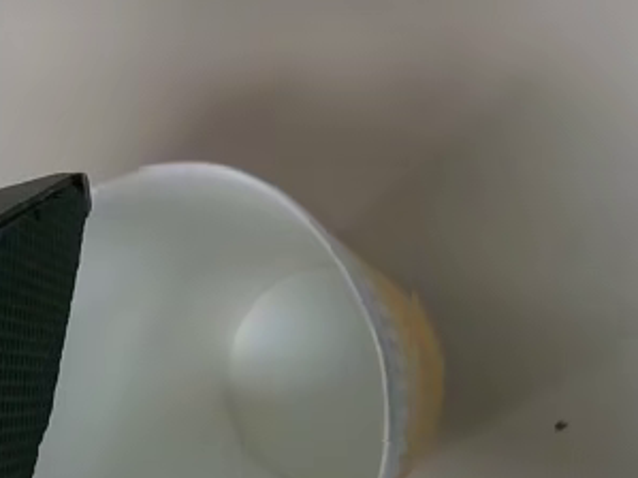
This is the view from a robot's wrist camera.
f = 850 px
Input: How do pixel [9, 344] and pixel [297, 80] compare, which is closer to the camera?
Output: Pixel [9, 344].
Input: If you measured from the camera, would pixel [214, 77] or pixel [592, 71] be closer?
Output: Pixel [592, 71].
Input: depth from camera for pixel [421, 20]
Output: 0.213 m.
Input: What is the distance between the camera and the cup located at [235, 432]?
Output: 0.211 m.
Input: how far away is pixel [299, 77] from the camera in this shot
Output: 0.222 m.
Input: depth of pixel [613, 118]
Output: 0.195 m.
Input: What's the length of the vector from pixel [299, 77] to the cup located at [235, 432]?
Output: 0.092 m.
